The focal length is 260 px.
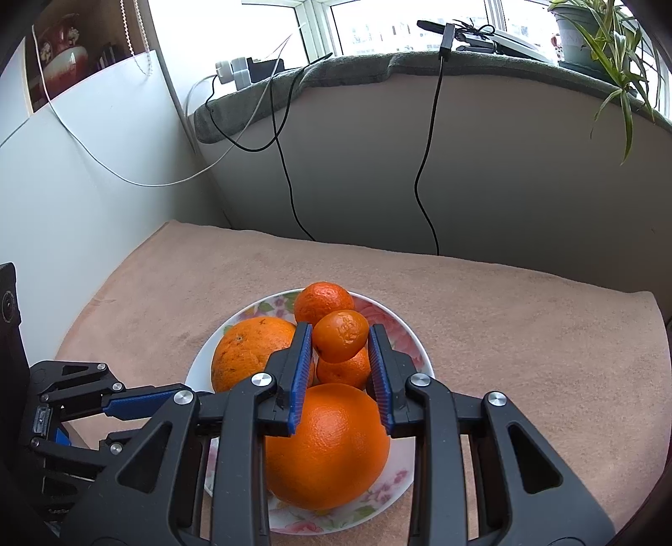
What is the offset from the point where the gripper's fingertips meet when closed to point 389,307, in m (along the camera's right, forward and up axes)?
(0.042, 0.082, 0.002)

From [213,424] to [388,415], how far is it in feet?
0.179

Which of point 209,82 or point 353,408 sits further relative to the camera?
point 209,82

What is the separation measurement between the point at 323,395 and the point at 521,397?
5.41 inches

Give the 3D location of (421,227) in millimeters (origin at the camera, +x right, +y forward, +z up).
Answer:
(128, 374, 57)

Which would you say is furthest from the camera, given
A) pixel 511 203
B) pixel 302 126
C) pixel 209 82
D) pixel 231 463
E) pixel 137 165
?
pixel 209 82

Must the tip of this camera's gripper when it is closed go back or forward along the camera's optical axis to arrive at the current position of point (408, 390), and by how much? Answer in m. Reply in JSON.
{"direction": "back", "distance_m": 0.055}

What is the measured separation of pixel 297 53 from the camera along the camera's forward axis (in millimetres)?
770

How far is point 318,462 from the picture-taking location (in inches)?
3.17

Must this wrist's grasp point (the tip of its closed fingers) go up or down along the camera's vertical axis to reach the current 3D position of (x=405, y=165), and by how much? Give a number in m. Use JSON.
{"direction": "up", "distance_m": 0.169}

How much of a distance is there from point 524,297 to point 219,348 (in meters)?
0.242

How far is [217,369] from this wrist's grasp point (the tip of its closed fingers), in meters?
0.079

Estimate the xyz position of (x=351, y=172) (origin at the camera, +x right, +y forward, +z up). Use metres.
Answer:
(0.021, 0.361, 0.135)

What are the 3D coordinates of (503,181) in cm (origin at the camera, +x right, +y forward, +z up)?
(21.2, 26.8, 10.7)

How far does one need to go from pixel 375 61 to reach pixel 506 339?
0.324m

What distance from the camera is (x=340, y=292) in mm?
163

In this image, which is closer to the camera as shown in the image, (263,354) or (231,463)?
(231,463)

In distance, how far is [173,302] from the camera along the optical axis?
0.279 metres

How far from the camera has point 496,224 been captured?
1.028 feet

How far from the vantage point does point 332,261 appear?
0.268m

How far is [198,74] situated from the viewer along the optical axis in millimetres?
413

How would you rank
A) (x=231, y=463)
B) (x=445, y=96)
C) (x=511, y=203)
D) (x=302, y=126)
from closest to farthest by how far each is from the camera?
(x=231, y=463) → (x=445, y=96) → (x=511, y=203) → (x=302, y=126)

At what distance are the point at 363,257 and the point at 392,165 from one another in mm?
150

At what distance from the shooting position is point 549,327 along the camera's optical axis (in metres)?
0.154

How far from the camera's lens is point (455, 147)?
0.272m

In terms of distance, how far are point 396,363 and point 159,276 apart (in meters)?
0.382

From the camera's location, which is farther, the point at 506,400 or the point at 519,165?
the point at 519,165
